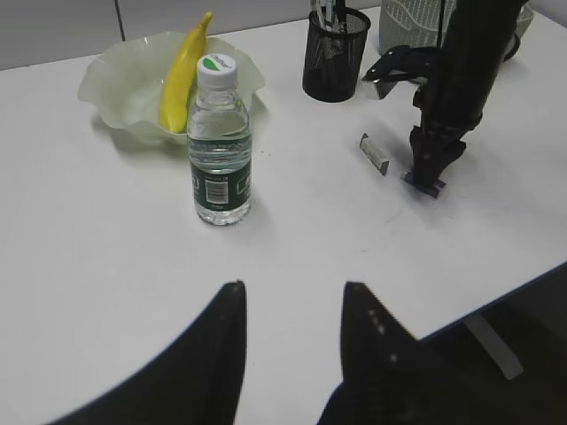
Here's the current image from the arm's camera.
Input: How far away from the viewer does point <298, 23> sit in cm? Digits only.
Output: 76.7
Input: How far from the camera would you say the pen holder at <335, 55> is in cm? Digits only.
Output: 56.8
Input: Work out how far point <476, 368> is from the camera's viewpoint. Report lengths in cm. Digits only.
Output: 105.2
